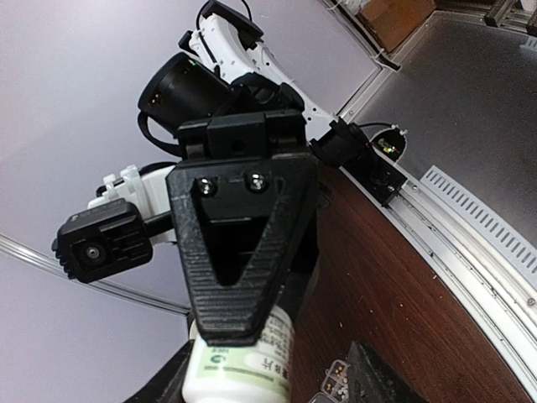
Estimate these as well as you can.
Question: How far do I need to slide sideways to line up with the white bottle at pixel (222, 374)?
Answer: left: 1.4 cm

